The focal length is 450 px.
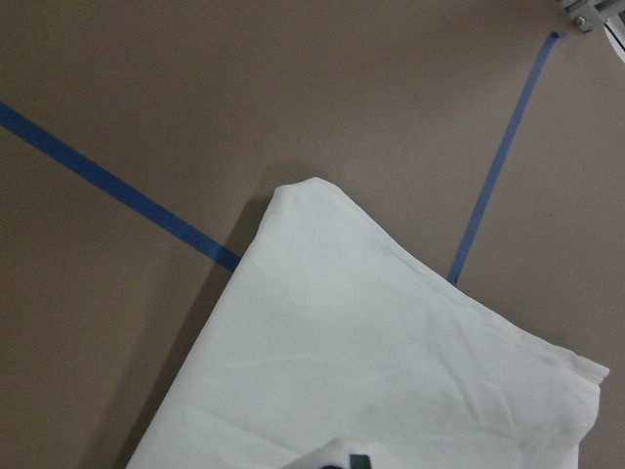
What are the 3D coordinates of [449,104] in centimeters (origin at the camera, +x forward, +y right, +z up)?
(36.0, 10.8, 10.6)

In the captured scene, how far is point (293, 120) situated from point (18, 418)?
0.733 feet

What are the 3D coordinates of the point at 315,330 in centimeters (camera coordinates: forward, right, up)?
(28.5, 0.2, -5.9)

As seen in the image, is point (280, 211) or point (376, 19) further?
point (376, 19)

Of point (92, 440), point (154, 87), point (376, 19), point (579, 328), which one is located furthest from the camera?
point (579, 328)

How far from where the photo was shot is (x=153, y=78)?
0.861 feet

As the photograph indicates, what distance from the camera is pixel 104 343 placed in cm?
23.5

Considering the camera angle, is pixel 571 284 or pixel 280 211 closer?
pixel 280 211

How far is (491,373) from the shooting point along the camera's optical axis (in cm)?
34.7

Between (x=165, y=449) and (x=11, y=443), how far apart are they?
0.072 metres

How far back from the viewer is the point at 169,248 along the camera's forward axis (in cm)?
25.5

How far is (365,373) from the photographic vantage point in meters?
0.299

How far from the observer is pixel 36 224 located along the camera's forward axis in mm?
229

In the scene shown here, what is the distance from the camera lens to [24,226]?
226 millimetres

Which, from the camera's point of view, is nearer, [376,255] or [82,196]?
[82,196]

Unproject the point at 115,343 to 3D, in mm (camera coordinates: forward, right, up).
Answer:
(237, -103, -56)

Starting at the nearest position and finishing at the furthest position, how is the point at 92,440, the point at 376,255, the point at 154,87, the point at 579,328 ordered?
the point at 92,440, the point at 154,87, the point at 376,255, the point at 579,328

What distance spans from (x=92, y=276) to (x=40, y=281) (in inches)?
0.93

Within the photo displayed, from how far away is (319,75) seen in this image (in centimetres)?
31.1

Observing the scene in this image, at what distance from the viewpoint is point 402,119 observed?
1.109 feet

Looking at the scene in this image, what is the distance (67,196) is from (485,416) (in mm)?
318

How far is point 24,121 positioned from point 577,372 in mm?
442

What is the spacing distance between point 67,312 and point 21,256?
0.115ft
